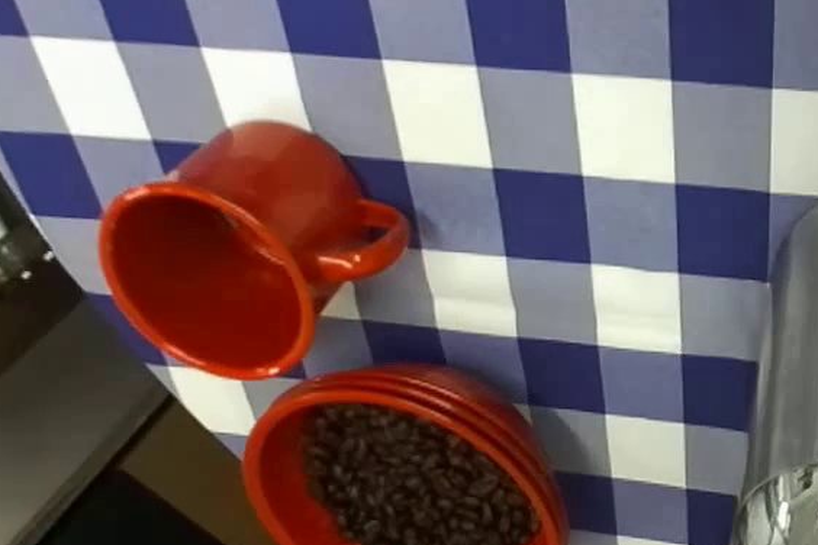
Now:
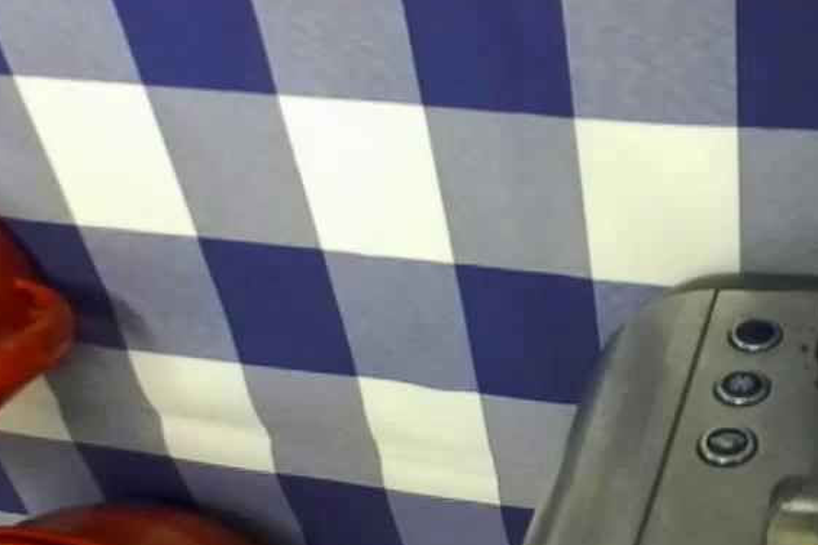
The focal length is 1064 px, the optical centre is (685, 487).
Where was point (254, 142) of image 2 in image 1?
[548, 104]
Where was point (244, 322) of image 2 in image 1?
[513, 227]
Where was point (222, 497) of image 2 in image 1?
[469, 357]
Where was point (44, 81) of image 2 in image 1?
[403, 63]
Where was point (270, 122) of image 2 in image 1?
[562, 91]
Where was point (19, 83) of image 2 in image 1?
[385, 64]
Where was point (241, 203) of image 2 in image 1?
[529, 145]
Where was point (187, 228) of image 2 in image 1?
[486, 162]
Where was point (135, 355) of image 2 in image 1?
[426, 253]
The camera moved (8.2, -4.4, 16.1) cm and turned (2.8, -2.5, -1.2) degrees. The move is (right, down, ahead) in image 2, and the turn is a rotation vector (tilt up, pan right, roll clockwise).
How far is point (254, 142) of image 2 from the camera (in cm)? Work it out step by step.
Same point in image 1: (548, 104)
Lens distortion: small
With the camera's turn undone = (548, 104) rotated by (-2.8, 2.5, 1.2) degrees = (604, 161)
Shift in x = 604 - 254 = 350 px
Pixels from centre = 604 - 685 = -81 px
Depth = (focal length * move right - pixels from centre * move ahead) / shift = (1064 * 8.2 - (-81) * 16.1) / 350 = (8724.8 - (-1304.1)) / 350 = 10028.9 / 350 = 28.7 cm
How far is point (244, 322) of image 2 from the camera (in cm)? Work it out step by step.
Same point in image 1: (513, 227)
Lens distortion: small
With the camera's turn undone = (513, 227) rotated by (-2.8, 2.5, 1.2) degrees = (567, 280)
Shift in x = 567 - 244 = 323 px
Pixels from centre = 567 - 685 = -118 px
Depth = (focal length * move right - pixels from centre * move ahead) / shift = (1064 * 8.2 - (-118) * 16.1) / 323 = (8724.8 - (-1899.8)) / 323 = 10624.6 / 323 = 32.9 cm
